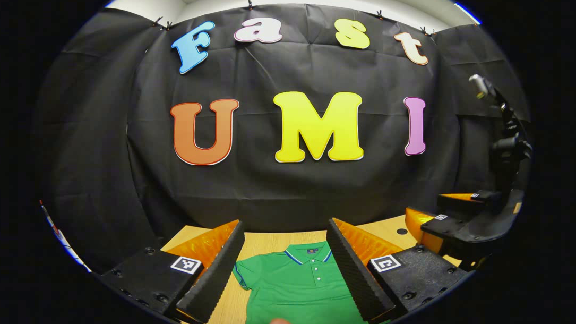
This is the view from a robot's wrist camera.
Weighing the wooden bench seen at (263, 244) against the spot at (283, 266) for camera distance, the nearer is the spot at (283, 266).
From the viewpoint of this photo, the spot at (235, 43) is 21.7 inches away.
Between the spot at (302, 196) and the spot at (308, 248), the nearer to the camera turns out to be the spot at (308, 248).
Relative to the camera, the spot at (262, 130) sits at a depth of 23.9 inches.
From the viewpoint of this photo, the spot at (151, 144) is 22.4 inches away.
In camera coordinates, the spot at (339, 218) has a depth of 26.2 inches.
